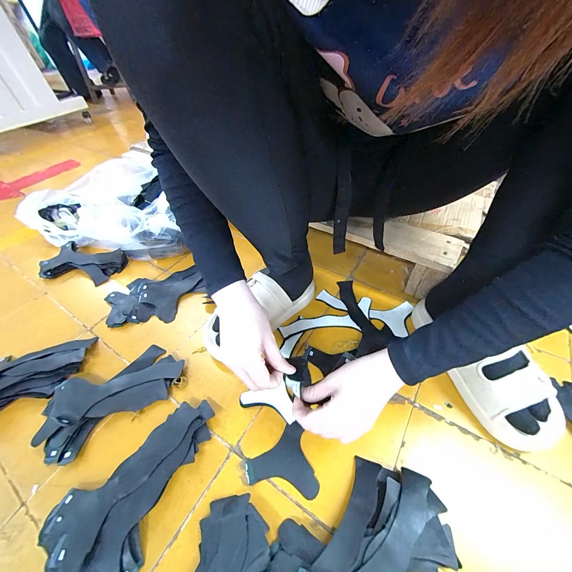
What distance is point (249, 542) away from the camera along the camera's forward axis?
28.2 centimetres

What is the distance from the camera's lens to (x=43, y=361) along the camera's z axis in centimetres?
45.8

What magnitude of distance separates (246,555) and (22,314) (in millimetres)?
662

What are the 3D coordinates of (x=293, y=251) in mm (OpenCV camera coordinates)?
(11, -51, 376)

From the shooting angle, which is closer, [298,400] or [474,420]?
[298,400]

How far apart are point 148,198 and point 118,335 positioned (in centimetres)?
36.3

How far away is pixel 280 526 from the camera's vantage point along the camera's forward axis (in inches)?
12.15

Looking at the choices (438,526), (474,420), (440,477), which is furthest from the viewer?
(474,420)

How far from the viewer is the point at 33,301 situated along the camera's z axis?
58.7 cm

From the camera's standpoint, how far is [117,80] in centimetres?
185.8

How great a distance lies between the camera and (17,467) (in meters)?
0.369

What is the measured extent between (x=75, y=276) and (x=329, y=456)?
701 mm

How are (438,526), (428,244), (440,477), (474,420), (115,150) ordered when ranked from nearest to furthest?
(438,526), (440,477), (474,420), (428,244), (115,150)

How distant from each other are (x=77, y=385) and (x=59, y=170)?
1.172 meters

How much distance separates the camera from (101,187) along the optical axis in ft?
2.473

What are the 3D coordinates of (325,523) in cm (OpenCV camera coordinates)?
(4.9, 28.9, 30.9)

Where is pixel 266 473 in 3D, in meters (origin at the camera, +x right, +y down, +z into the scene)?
(-0.027, 0.256, 0.346)

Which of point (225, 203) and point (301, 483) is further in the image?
point (301, 483)

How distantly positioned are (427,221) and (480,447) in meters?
0.400

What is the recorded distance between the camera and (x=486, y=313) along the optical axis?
0.832 ft

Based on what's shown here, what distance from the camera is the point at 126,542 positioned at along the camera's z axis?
0.297 m

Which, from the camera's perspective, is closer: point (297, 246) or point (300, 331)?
point (297, 246)

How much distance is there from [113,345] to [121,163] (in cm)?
62.9
